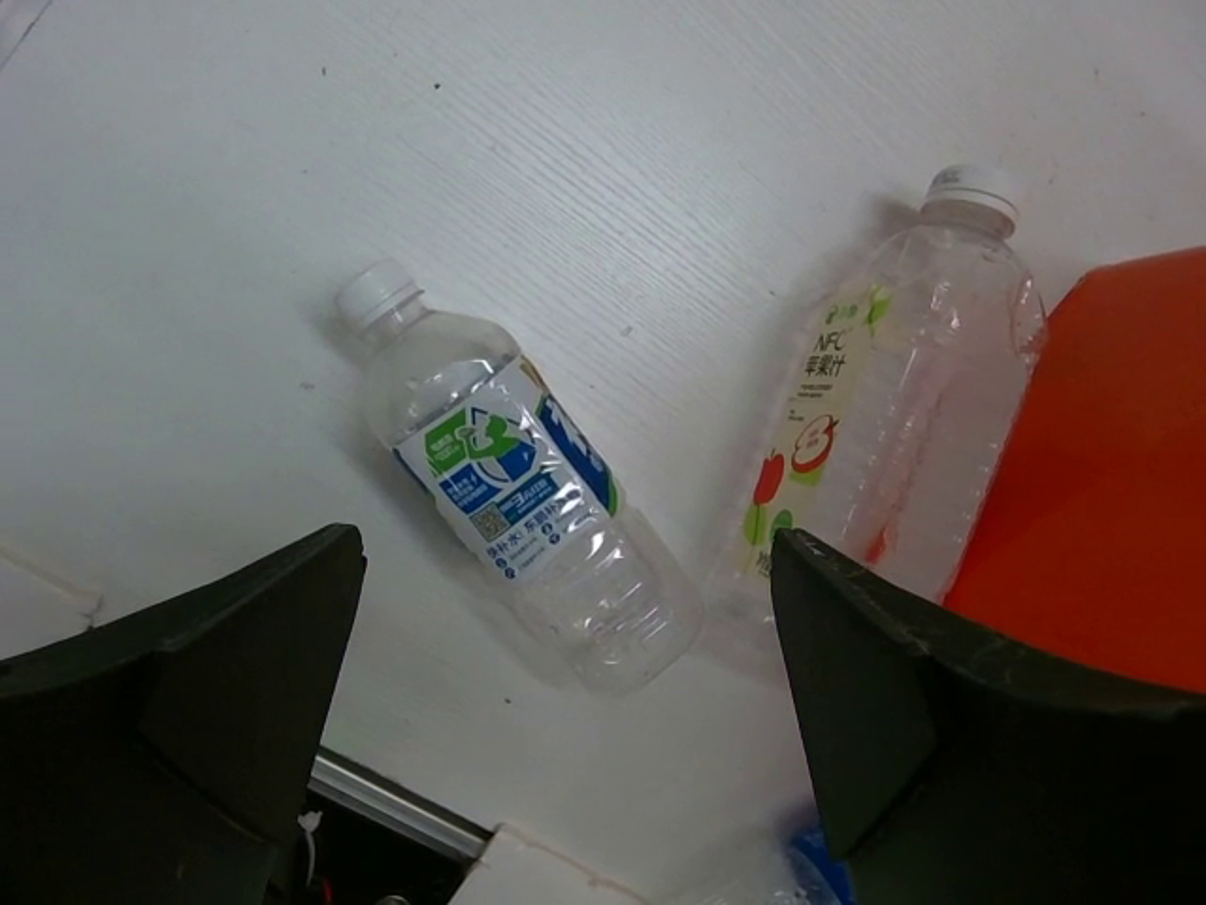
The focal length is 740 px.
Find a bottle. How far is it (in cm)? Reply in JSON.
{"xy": [462, 410], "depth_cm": 26.5}
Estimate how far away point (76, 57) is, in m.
0.278
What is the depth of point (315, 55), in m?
0.296
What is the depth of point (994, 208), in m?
0.313
